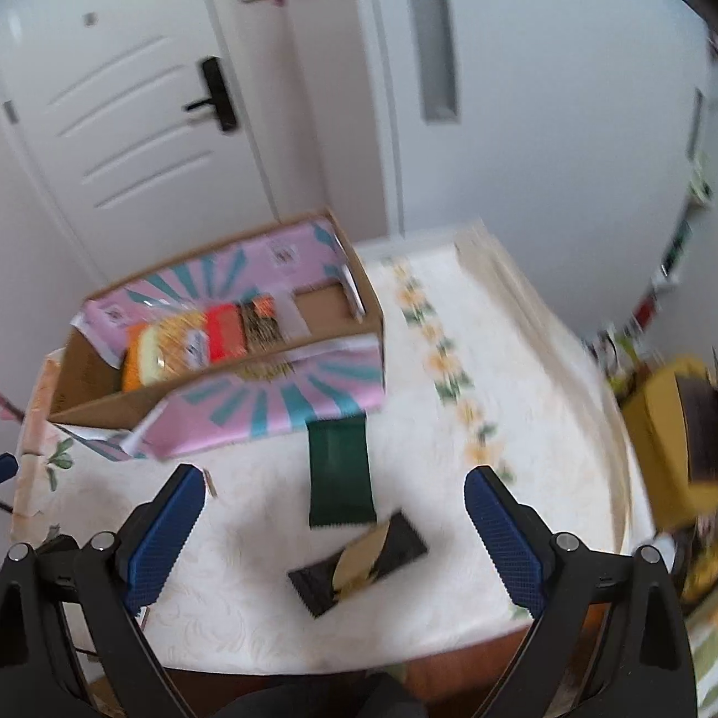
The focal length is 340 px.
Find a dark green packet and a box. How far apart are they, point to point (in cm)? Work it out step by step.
Dark green packet: at (338, 452), depth ≈ 27.6 cm
Box: at (323, 375), depth ≈ 25.5 cm
Difference in the image plane ≈ 6.5 cm
Depth difference = 27.6 - 25.5 = 2.1 cm
Straight-line distance = sqrt(difference in the image plane^2 + depth difference^2) = sqrt(6.5^2 + 2.1^2) = 6.8 cm
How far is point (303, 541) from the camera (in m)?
0.245
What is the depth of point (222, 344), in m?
0.295
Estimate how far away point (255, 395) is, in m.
0.256
